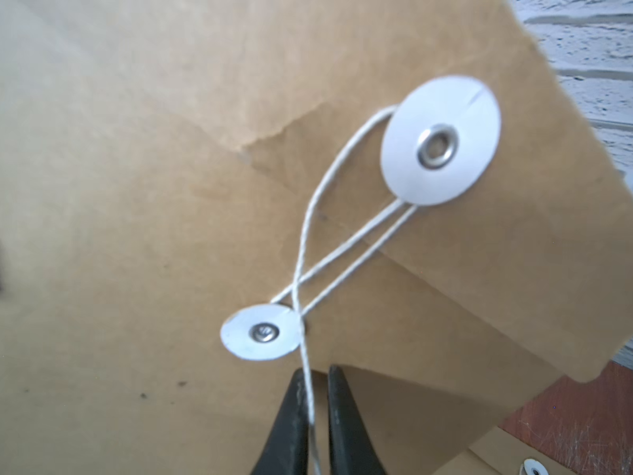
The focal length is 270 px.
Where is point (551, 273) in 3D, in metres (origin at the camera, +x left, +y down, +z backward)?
(-0.068, 0.010, -0.077)

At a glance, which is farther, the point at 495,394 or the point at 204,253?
the point at 495,394

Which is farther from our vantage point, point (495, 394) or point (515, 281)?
point (495, 394)

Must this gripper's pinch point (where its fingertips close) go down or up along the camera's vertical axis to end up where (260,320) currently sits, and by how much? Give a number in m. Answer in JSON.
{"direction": "up", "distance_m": 0.026}

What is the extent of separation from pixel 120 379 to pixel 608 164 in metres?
0.150

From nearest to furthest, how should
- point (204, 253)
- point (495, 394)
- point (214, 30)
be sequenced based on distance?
point (214, 30)
point (204, 253)
point (495, 394)

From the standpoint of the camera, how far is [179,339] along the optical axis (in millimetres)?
83

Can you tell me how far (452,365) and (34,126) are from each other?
12.8 cm

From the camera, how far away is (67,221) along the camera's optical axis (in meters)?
0.064

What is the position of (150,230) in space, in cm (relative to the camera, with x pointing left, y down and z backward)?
(4.1, -0.2, -6.6)

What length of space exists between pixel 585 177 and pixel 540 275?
0.027m

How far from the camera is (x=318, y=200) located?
0.065 m

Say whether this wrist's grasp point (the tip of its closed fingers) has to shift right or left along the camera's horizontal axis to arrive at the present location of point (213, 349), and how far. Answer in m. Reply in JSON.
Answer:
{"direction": "left", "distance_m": 0.035}

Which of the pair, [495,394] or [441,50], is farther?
[495,394]

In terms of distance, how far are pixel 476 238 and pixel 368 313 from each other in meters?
0.036

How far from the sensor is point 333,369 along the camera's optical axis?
91mm

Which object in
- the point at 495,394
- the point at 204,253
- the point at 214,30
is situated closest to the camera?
the point at 214,30

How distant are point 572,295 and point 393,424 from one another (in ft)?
0.249

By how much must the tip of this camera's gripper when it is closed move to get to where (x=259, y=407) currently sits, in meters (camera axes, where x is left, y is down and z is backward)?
(0.023, 0.009, -0.004)

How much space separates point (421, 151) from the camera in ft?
0.197

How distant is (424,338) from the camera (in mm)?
87

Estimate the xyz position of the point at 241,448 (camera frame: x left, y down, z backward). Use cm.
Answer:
(3.1, 8.1, -11.2)

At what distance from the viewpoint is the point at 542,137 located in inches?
2.35

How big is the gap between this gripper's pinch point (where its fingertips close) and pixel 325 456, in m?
0.037

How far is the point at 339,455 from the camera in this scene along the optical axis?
0.064 m

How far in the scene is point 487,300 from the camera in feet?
0.264

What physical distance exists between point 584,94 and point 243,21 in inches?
15.58
